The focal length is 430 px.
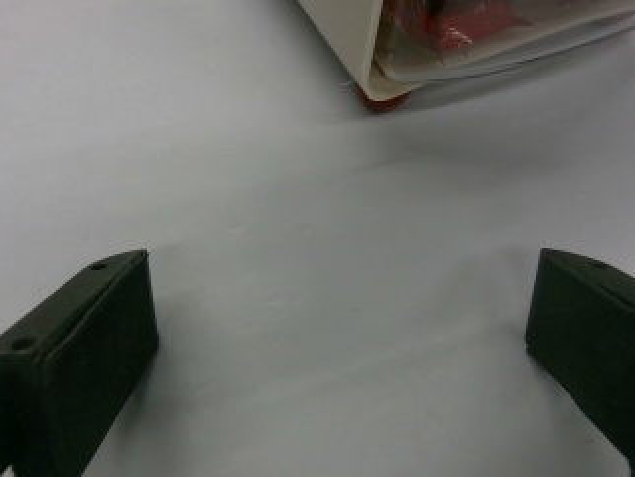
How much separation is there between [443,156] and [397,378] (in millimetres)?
66

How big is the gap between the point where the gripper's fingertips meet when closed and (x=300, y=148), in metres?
0.038

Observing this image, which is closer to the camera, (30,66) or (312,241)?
(312,241)

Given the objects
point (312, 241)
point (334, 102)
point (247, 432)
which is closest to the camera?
point (247, 432)

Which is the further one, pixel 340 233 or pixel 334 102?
pixel 334 102

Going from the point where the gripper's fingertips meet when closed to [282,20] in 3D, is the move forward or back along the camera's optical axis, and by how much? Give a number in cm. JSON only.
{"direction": "forward", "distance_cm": 4.0}

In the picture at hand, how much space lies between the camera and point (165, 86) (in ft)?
0.447

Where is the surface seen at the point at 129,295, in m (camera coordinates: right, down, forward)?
(-0.033, 0.010, 0.076)

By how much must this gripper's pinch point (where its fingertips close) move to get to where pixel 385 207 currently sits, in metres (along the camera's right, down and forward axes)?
(0.011, -0.016, 0.003)

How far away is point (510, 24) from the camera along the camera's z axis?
0.355 ft

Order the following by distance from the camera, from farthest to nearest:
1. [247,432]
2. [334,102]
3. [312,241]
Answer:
1. [334,102]
2. [312,241]
3. [247,432]

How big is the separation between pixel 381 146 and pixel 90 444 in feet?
0.331

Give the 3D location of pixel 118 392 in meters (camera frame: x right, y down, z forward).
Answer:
(-0.034, 0.026, 0.072)

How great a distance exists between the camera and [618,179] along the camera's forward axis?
124 millimetres

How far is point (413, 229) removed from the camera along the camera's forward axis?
0.113 meters

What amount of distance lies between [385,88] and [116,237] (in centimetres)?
7.9

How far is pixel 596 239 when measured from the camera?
11.4cm

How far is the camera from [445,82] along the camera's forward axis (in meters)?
0.141

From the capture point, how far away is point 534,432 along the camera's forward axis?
0.090 meters

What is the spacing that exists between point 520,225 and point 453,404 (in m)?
0.051

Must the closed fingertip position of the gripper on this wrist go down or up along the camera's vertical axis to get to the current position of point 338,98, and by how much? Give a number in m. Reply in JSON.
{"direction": "up", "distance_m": 0.052}

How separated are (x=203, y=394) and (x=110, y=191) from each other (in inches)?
2.42

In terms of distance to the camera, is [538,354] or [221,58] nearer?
[538,354]

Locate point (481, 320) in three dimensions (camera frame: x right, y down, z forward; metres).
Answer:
(0.038, 0.019, 0.102)

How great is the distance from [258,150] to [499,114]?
75 mm

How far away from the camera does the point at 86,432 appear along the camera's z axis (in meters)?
0.063

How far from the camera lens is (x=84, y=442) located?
0.205ft
